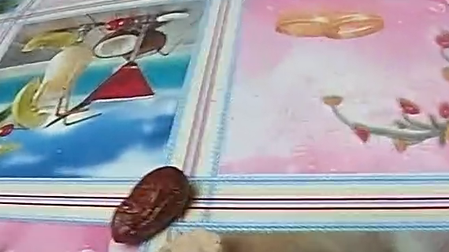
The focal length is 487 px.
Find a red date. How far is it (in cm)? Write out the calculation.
Location: (152, 204)
Endpoints: (110, 234), (189, 178)
Span in pixels = sqrt((189 - 110)^2 + (234 - 178)^2) = 97 px
Actual span ≈ 3.3 cm
Depth = focal length * actual span / span in pixels = 487 * 3.3 / 97 = 16.6 cm
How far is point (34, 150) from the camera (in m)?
0.21
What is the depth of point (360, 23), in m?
0.23
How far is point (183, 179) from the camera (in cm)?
16.7
